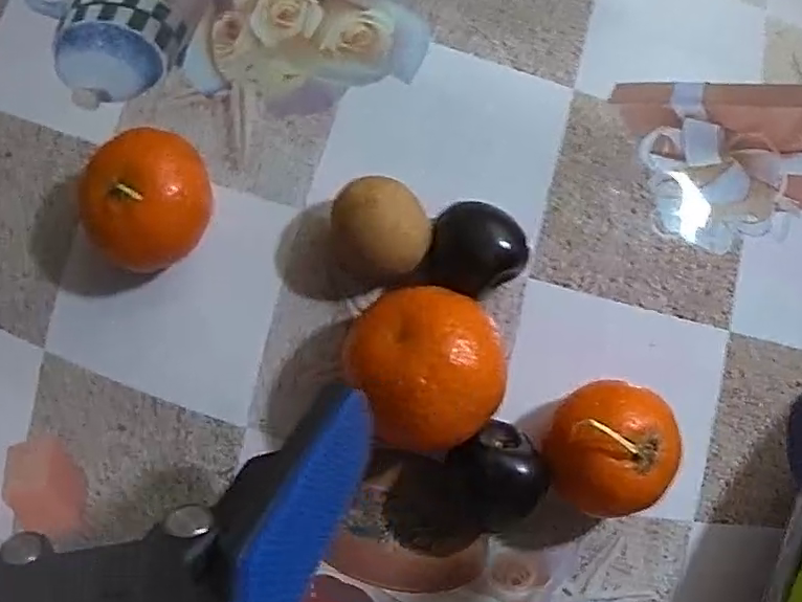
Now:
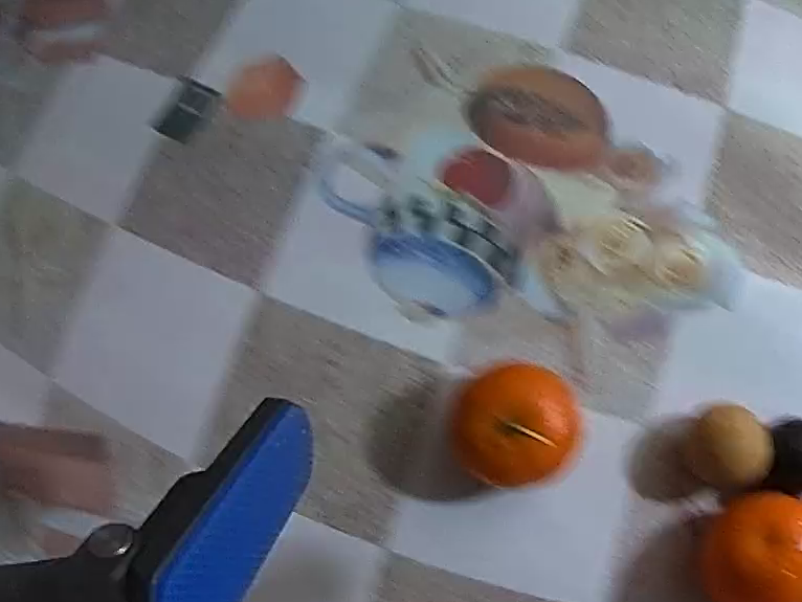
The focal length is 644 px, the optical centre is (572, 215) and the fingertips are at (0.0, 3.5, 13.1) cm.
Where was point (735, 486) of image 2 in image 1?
[385, 275]
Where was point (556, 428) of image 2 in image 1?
[167, 192]
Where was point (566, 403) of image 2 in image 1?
[193, 170]
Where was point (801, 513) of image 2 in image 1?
[459, 311]
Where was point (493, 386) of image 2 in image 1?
[115, 150]
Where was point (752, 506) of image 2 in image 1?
[397, 298]
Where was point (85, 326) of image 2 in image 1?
out of view
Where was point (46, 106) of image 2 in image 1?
out of view
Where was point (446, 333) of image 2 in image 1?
[109, 116]
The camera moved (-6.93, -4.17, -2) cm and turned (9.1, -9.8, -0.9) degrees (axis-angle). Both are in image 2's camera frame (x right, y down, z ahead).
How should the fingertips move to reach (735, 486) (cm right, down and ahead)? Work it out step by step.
Match in image 1: (385, 275)
Lens distortion: too large to triangulate
Depth by eye ≈ 17.8 cm
Right of the camera ≈ 4.9 cm
Down from the camera ≈ 8.2 cm
Offset = (right, down, depth) - fingertips = (4.9, 8.2, 17.8) - (0.0, 3.5, 13.1) = (4.9, 4.7, 4.7) cm
Would the fingertips close on that exact spot? no
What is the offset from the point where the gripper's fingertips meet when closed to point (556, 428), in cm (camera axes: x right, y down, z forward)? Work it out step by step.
Match in image 1: (167, 192)
Lens distortion: too large to triangulate
Depth by eye ≈ 16.5 cm
Right of the camera ≈ -0.4 cm
Down from the camera ≈ 5.7 cm
Offset = (right, down, depth) - fingertips = (-0.4, 5.7, 16.5) - (0.0, 3.5, 13.1) = (-0.4, 2.2, 3.4) cm
Would the fingertips close on that exact spot? no
